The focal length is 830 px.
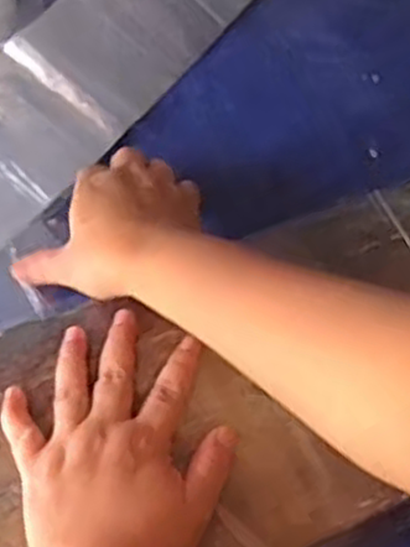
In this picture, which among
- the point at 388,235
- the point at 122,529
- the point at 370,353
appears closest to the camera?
the point at 370,353

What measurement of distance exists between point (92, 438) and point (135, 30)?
314 millimetres

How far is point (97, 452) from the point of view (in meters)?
0.42

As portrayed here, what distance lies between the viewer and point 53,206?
0.55 m

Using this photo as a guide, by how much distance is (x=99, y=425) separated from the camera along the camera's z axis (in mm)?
433

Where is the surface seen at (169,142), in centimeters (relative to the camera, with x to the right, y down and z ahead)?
(-2.5, -9.0, 57.5)

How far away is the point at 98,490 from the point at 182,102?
0.30 metres

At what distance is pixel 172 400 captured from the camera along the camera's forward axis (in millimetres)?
447

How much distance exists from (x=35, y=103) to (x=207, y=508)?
306 millimetres

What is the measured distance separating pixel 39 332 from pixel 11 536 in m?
0.12

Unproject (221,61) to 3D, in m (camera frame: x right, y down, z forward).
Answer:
(0.012, -0.155, 0.613)

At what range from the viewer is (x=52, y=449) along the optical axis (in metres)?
0.43

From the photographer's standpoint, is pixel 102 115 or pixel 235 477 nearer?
pixel 235 477

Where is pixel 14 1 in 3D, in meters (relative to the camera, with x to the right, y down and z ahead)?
(-0.141, -0.200, 0.618)

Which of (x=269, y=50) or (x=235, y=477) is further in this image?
(x=269, y=50)

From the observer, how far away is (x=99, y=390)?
0.45 m

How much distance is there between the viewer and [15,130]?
565 millimetres

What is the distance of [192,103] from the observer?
1.944ft

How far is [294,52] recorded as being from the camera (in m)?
0.62

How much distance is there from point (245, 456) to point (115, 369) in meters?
0.09

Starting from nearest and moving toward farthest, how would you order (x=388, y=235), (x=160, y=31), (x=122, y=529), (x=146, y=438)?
(x=122, y=529) → (x=146, y=438) → (x=388, y=235) → (x=160, y=31)

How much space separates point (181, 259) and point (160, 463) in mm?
105
